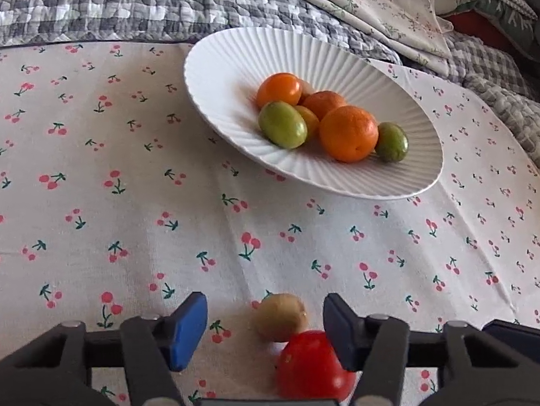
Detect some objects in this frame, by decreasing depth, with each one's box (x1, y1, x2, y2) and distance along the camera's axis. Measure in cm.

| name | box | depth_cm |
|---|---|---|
| red plush object | [445, 10, 520, 58] | 56.9 |
| orange fruit | [301, 91, 347, 121] | 27.0 |
| white fluted plate | [184, 28, 443, 200] | 26.5 |
| orange fruit | [255, 73, 302, 108] | 26.0 |
| orange fruit | [295, 105, 319, 142] | 25.6 |
| green fruit | [375, 122, 409, 163] | 24.9 |
| orange fruit | [319, 105, 379, 163] | 24.1 |
| green fruit | [258, 101, 307, 149] | 23.1 |
| small brown potato | [252, 293, 308, 342] | 16.5 |
| red tomato | [276, 330, 356, 401] | 14.5 |

